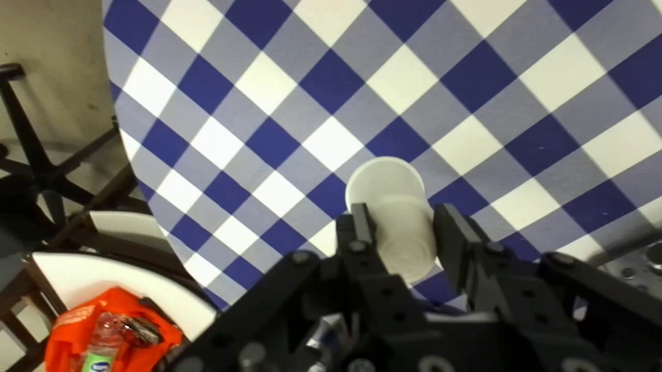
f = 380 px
Q1. Please tell me the depth of point x=154, y=138 as seen from the camera. Report lengths in centimetres. Just the number.
A1. 40.0

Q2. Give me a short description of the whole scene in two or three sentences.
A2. A black gripper is reaching over a table covered with a blue and white checked cloth, with a white cylindrical object between its fingers. At the lower left, an orange bag and a clear bottle rest on a white surface beside the table. The dark legs of a piece of furniture stand on the floor at the left.

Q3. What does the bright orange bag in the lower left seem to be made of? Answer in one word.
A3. Plastic

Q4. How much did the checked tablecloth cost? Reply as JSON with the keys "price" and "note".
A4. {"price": null, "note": "The cost can't be told from the photo."}

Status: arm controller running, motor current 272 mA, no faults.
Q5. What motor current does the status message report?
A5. 272 mA

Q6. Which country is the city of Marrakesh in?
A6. Marrakesh is in Morocco.

